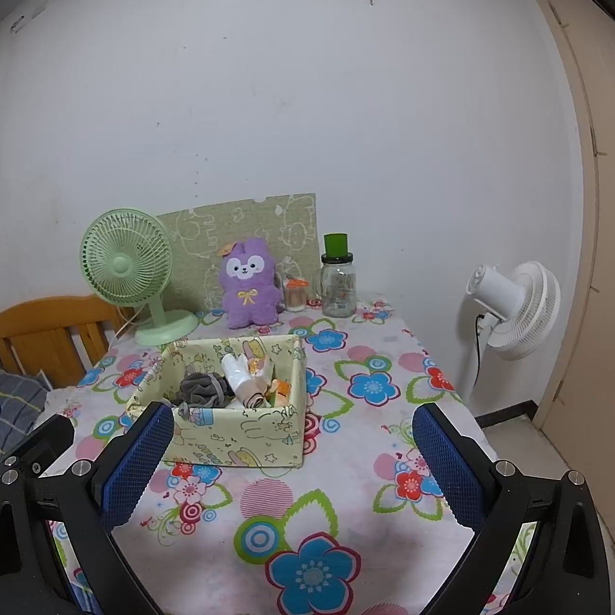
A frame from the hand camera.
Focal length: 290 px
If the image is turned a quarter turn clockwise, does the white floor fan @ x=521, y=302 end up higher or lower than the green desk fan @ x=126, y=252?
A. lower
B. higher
A
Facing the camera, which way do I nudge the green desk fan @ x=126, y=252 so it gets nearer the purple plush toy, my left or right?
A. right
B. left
B
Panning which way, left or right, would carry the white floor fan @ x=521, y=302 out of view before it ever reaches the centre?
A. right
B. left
B
